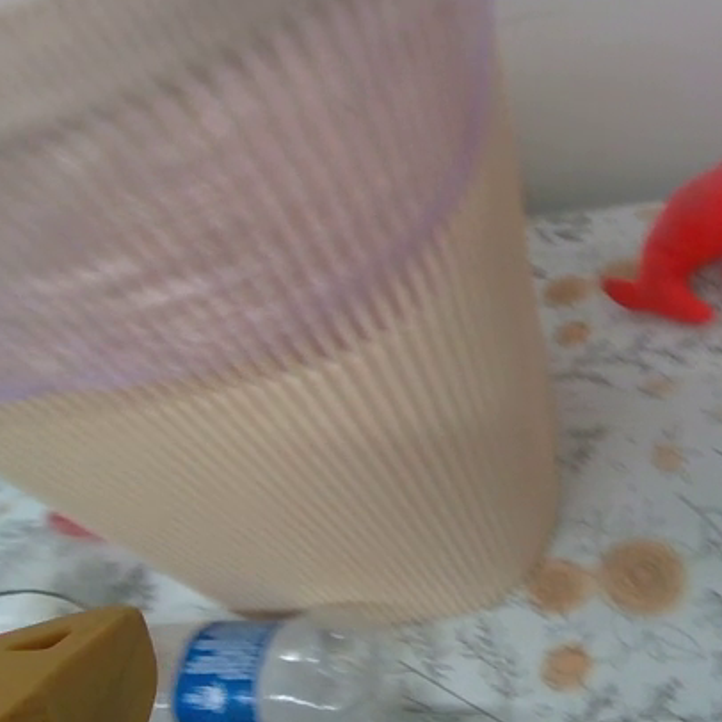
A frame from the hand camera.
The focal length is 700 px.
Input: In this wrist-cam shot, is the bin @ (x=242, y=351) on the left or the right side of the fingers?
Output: left
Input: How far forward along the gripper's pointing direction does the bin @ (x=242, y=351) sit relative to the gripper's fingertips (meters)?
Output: 0.082 meters
